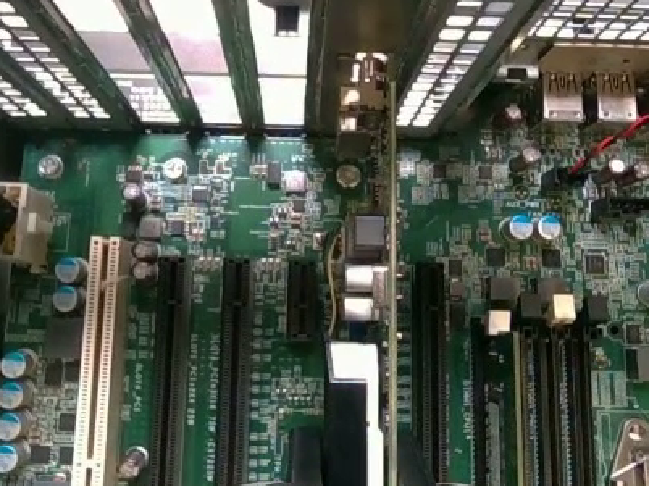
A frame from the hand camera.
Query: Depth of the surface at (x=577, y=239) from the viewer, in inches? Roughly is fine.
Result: 8 inches
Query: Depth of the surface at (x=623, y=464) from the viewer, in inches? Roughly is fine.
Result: 8 inches
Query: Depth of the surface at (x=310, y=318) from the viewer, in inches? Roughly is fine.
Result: 8 inches
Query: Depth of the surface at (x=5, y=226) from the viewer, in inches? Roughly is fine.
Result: 6 inches
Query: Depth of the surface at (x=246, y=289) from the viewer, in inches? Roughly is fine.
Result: 8 inches
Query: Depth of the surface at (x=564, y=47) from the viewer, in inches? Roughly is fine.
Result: 7 inches
